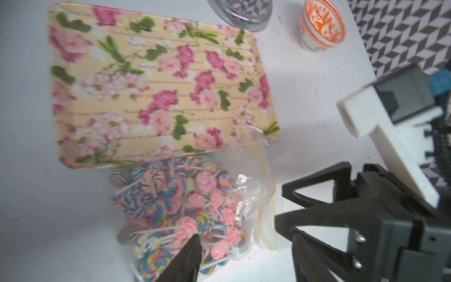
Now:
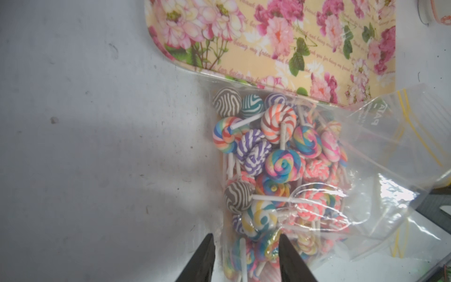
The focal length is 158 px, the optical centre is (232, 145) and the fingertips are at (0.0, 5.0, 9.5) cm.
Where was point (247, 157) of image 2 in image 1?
[127, 209]
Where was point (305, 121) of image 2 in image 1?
[175, 173]
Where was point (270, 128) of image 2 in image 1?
[145, 186]
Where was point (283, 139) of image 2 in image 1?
[154, 191]
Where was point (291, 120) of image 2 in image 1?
[159, 178]
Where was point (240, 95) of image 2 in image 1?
[126, 171]
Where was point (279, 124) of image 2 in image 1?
[151, 182]
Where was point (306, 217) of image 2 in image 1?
[182, 236]
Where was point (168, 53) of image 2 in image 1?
[75, 165]
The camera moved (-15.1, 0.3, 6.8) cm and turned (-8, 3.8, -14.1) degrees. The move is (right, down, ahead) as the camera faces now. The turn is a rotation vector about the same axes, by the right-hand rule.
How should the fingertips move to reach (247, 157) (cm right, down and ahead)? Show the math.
Match in image 1: (127, 209)
Lens distortion: small
Without the rotation = (127, 209) rotated by (8, -3.8, 14.1) degrees = (105, 159)
Shift in x = 105 - 247 = -142 px
Pixels from centre = 105 - 232 = -127 px
Depth = (focal length * move right - pixels from centre * move ahead) / shift = (158 * (-15.1) - (-127) * 6.8) / (-142) = (-2385.8 - (-863.6)) / (-142) = -1522.2 / (-142) = 10.7 cm
Right of the camera = (x - centre x) * depth / focal length = (247 - 232) * 10.7 / 158 = 1.0 cm
Down from the camera = (y - centre y) * depth / focal length = (157 - 145) * 10.7 / 158 = 0.8 cm
Offset = (right, down, depth) - fingertips = (1.0, 0.8, 10.7) - (0.0, 5.0, 9.5) = (1.0, -4.2, 1.2) cm
Would closing now pinch that exact spot? no
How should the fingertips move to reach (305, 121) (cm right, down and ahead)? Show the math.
Match in image 1: (175, 173)
Lens distortion: small
Without the rotation = (175, 173) rotated by (8, -3.8, 14.1) degrees = (161, 135)
Shift in x = 161 - 305 = -144 px
Pixels from centre = 161 - 232 = -71 px
Depth = (focal length * move right - pixels from centre * move ahead) / shift = (158 * (-15.1) - (-71) * 6.8) / (-144) = (-2385.8 - (-482.8)) / (-144) = -1903 / (-144) = 13.2 cm
Right of the camera: about 6.0 cm
Down from the camera: about -1.9 cm
Offset = (right, down, depth) - fingertips = (6.0, -1.9, 13.2) - (0.0, 5.0, 9.5) = (6.0, -6.9, 3.7) cm
Would closing now pinch that exact spot? no
